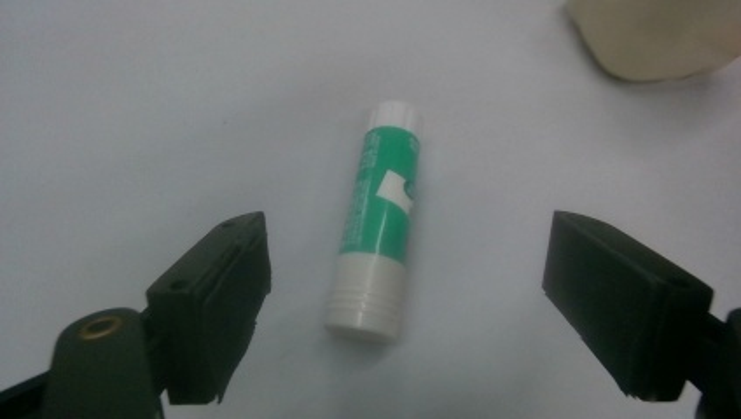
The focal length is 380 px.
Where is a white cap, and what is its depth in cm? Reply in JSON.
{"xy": [394, 114], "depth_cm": 16.1}
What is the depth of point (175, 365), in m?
0.065
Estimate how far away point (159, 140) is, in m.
0.173
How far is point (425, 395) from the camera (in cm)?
13.9
